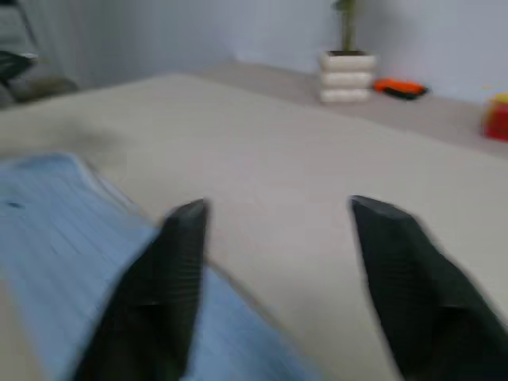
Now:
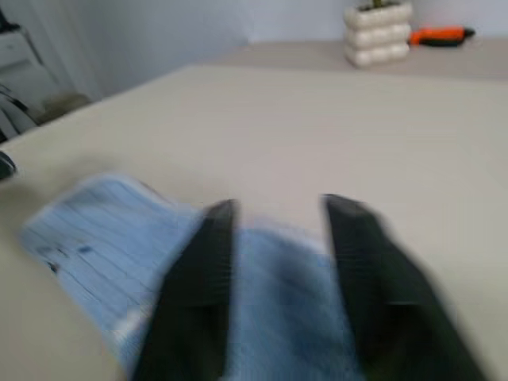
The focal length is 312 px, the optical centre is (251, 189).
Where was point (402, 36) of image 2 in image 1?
[365, 83]
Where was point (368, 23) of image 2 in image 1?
[337, 66]
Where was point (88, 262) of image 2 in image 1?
[30, 241]
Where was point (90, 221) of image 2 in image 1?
[41, 205]
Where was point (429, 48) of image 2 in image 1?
[386, 97]
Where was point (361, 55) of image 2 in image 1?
[327, 93]
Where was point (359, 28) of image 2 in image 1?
[327, 69]
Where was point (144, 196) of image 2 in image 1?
[97, 190]
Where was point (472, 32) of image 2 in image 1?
[428, 90]
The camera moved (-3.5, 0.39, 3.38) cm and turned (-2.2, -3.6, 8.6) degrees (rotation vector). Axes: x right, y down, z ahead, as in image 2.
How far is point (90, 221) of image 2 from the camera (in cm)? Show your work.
Match in image 1: (41, 205)
Lens distortion: small
With the camera's turn undone = (41, 205) rotated by (2.2, 3.6, -8.6) degrees = (72, 221)
Disparity in x = 72 − 90 = -18 px
Pixels from centre = 72 − 251 = -179 px
Depth = (focal length × move right − pixels from centre × move ahead) / disparity = (312 × (-3.5) − (-179) × 3.38) / (-18) = (-1092 − (-605.02)) / (-18) = -486.98 / (-18) = 27.1 cm
